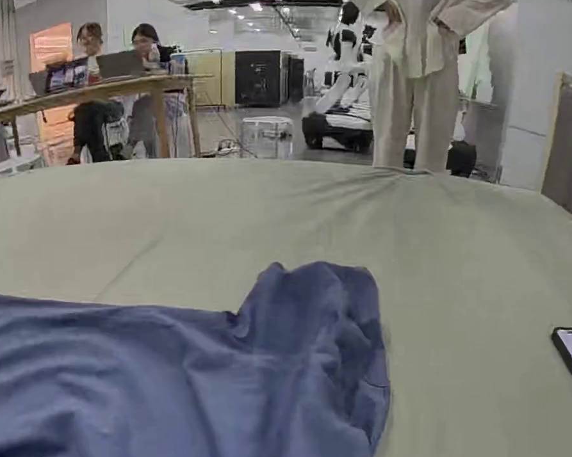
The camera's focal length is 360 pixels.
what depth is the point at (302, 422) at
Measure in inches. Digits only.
8.4

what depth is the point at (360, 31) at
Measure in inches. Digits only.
128.6

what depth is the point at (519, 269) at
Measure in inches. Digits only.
18.8

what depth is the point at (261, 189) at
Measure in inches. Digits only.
29.6

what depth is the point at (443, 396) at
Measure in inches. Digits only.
10.3

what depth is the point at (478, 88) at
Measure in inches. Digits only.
116.3

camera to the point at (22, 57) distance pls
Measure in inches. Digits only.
227.6

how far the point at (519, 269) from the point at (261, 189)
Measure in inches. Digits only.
19.8

